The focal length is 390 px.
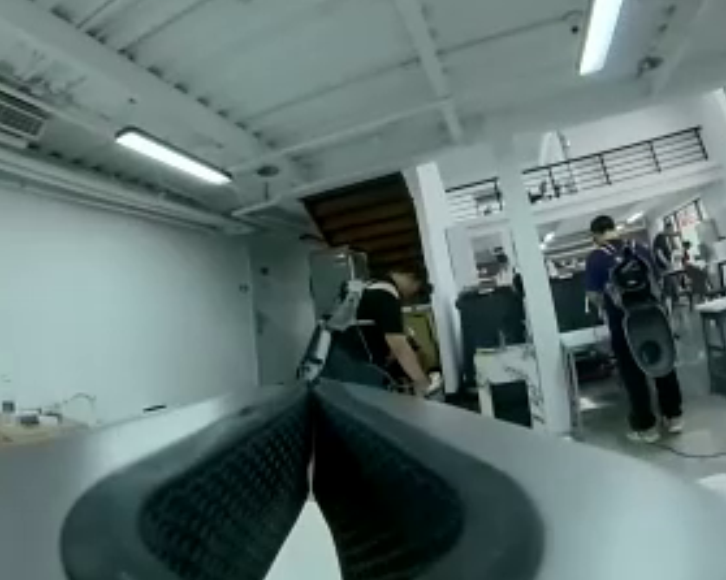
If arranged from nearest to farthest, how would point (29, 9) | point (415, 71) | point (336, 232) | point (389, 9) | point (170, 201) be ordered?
point (29, 9), point (389, 9), point (415, 71), point (170, 201), point (336, 232)

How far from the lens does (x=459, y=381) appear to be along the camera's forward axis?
3.795 metres

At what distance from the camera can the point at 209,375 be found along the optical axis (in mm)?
4476

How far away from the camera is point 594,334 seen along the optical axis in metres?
3.120

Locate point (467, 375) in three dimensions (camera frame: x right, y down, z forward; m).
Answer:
(0.985, 0.829, 3.802)

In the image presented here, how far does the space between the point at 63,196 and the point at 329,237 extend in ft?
10.162

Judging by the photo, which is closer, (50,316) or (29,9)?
(29,9)

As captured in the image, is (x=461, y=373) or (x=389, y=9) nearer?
(x=389, y=9)

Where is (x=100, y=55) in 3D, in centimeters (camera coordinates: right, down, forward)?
(-145.6, -123.7, 160.2)

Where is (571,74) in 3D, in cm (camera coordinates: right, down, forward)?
(175.9, -165.2, 271.2)

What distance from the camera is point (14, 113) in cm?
168.9

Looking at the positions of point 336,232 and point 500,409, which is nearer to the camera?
point 500,409

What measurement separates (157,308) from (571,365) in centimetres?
384.2

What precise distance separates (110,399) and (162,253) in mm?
1587

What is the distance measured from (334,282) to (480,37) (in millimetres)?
2753

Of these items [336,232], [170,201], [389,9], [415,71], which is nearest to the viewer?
[389,9]

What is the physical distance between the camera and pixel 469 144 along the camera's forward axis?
3430mm

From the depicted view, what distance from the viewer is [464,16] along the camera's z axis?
195.1 cm

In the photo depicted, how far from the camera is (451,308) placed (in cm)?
402.5

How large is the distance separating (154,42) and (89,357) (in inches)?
106.17

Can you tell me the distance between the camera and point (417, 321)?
367.3cm

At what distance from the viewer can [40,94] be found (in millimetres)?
1813

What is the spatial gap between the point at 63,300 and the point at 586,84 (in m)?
4.906
